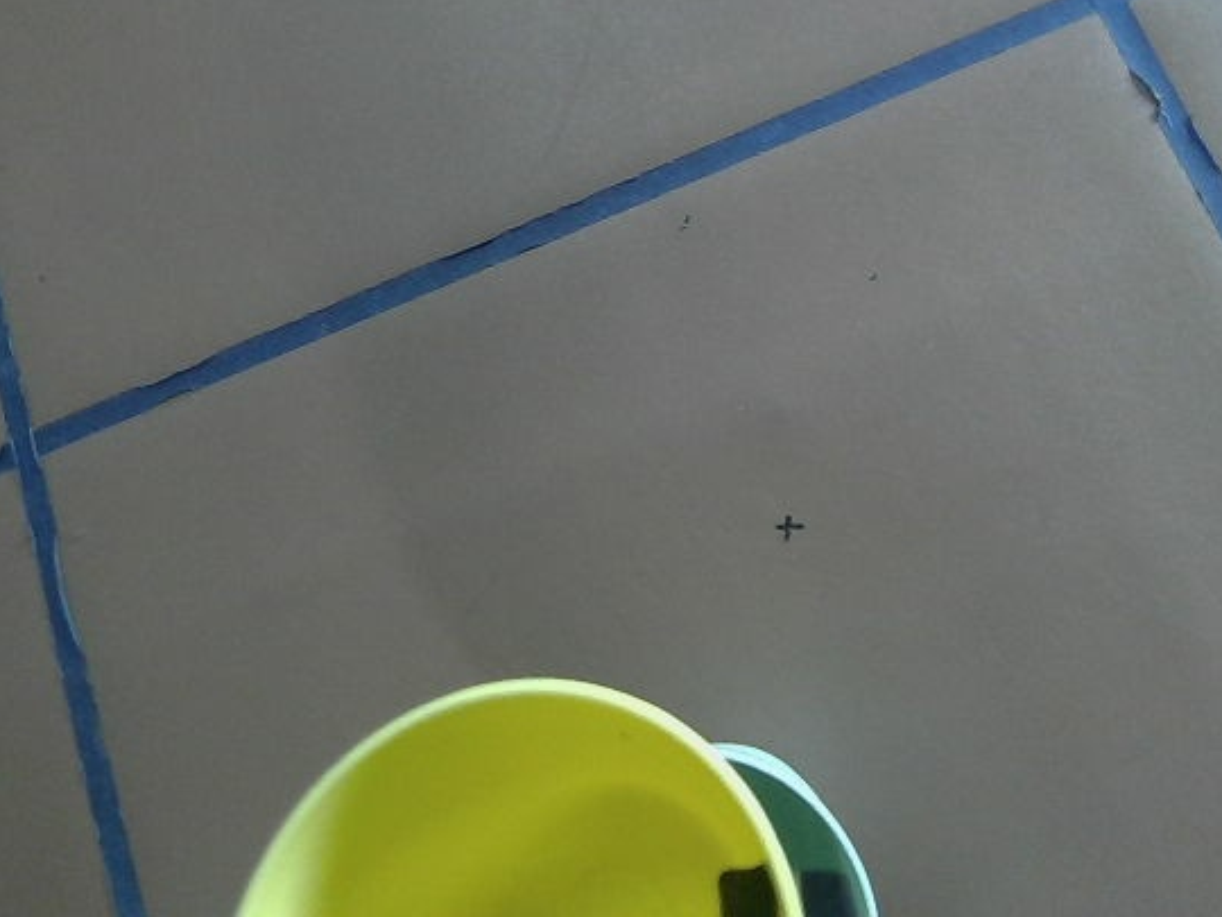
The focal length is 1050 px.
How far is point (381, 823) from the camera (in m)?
0.18
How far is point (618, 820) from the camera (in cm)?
21.0
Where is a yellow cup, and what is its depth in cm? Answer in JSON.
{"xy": [519, 798], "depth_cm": 20.0}
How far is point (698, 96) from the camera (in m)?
0.36
